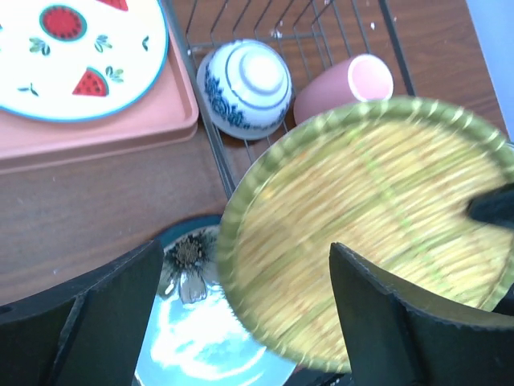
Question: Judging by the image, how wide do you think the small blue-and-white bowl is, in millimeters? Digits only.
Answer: 98

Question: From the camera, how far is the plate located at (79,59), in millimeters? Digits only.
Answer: 313

